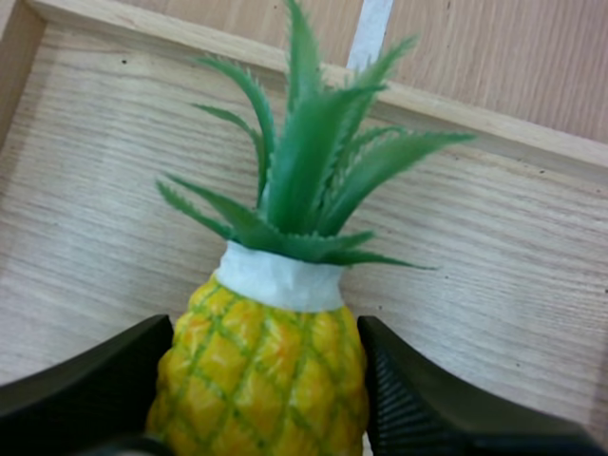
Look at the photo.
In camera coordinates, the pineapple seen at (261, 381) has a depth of 8cm.
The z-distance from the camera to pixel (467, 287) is 14cm.
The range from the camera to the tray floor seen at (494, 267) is 14cm.
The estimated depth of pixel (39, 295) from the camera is 13cm.
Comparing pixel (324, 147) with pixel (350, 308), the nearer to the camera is pixel (324, 147).
